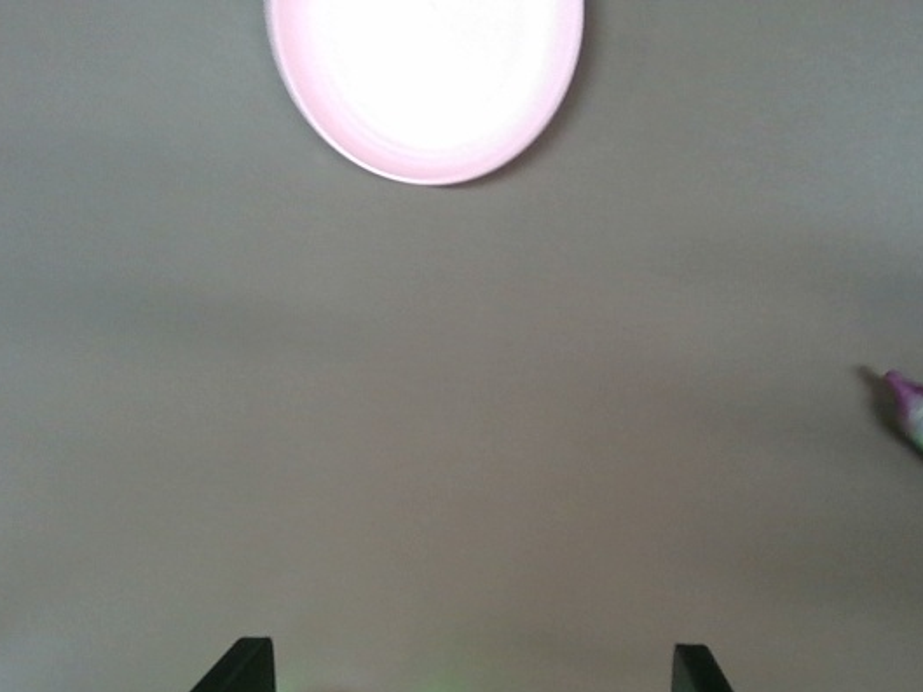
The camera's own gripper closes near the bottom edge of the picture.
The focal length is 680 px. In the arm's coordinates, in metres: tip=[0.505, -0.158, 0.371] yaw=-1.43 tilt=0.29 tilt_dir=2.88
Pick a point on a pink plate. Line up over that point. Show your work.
Pink plate: at (424, 79)
Going straight down, the gripper lands at: (557, 340)
Error right in the image ≈ -0.086 m
Error up in the image ≈ 0.179 m
Image right, in the arm's axes = (cos(yaw), sin(yaw)) = (cos(-1.43), sin(-1.43)) = (0.140, -0.990)
Image up, in the arm's axes = (-sin(yaw), cos(yaw)) = (0.990, 0.140)
Move = error right × image right + error up × image up = -0.086 × (0.140, -0.990) + 0.179 × (0.990, 0.140) = (0.165, 0.110) m
Target = tip + move = (0.505, -0.158) + (0.165, 0.110) = (0.670, -0.048) m
Distance to move = √(0.165² + 0.110²) = 0.198 m
Lined up to begin with (within 0.02 m)? 0.198 ≥ 0.02, so no
